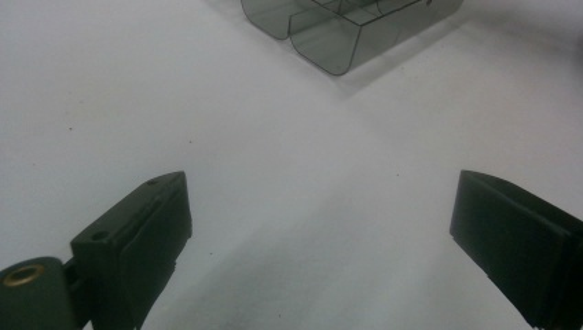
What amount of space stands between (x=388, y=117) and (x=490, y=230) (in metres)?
0.136

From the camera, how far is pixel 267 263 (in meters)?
0.135

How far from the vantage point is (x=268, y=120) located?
191mm

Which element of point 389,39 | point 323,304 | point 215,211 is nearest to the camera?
point 323,304

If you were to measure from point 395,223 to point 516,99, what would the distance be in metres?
0.170

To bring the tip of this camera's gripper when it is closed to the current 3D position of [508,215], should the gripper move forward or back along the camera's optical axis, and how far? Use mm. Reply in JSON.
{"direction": "back", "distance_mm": 41}

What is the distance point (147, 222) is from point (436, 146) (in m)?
0.180

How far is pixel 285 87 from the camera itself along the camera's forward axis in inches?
8.38

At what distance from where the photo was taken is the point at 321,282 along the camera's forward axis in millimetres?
133

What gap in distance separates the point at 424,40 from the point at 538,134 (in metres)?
0.126

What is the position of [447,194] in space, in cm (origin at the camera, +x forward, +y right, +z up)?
(17.0, 8.9, -1.7)

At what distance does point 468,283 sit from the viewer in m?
0.140

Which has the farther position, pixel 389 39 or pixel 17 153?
pixel 389 39

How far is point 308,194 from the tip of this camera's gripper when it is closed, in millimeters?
47

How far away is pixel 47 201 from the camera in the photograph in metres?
0.141

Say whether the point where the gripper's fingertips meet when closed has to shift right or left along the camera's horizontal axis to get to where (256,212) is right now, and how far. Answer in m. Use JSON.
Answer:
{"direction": "left", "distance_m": 0.027}

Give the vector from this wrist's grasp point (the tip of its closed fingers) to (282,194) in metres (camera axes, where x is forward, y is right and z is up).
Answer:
(0.045, -0.014, -0.008)

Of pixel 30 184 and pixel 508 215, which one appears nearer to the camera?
pixel 508 215

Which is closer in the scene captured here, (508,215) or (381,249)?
(508,215)

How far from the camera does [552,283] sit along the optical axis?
62 mm

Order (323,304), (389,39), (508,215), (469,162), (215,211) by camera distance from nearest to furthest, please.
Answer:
(508,215), (323,304), (215,211), (469,162), (389,39)

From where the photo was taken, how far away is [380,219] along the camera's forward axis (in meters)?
0.156

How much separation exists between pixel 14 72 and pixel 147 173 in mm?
128

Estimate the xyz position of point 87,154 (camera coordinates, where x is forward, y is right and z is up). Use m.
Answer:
(0.160, -0.110, 0.006)

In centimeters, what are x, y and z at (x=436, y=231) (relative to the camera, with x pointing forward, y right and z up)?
(15.5, 7.6, -3.5)

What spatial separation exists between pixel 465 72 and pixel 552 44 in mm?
135

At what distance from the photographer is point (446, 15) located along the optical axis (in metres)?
0.296
